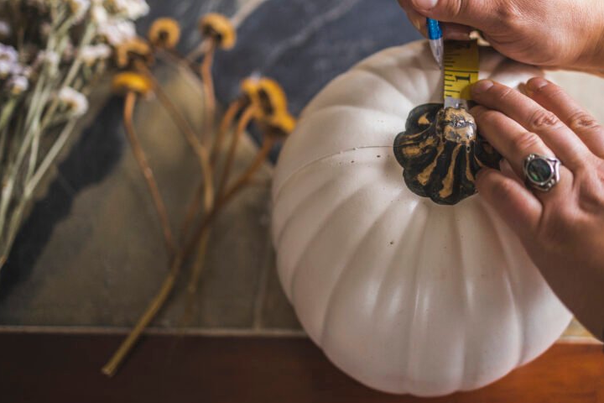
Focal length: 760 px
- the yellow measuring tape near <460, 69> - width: 1.9 cm.
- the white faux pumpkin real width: 18.2 cm.
